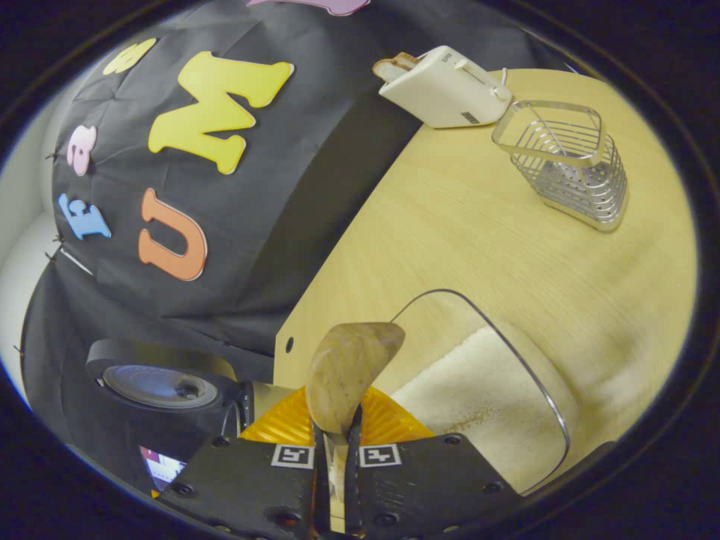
How far into the scene is the surface at 309,350, counting from the camera? [inches] No need to be exact. Just the number.

23

How far into the scene is the surface at 298,425, counting from the camera? [inches] No need to be exact. Just the number.

3

How far into the scene is the surface at 263,349, counting from the camera? [inches] No need to be exact. Just the number.

38

How far into the scene is the surface at 366,129, counting from the camera? [inches] No need to be exact. Just the number.

20

